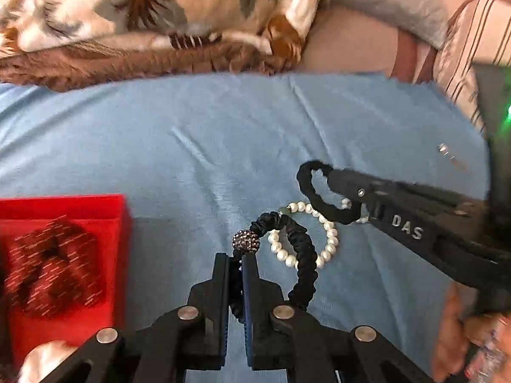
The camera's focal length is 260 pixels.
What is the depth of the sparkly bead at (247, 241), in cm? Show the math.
Real span ≈ 1.4 cm
Endpoints: (231, 244), (259, 239)
Apparent span = √((259 − 231)² + (244 − 239)²) = 28 px
Depth = focal length × real span ÷ apparent span = 260 × 1.4 ÷ 28 = 13.0 cm
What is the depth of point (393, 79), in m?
0.50
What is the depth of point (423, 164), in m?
0.32
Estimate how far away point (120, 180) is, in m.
0.26
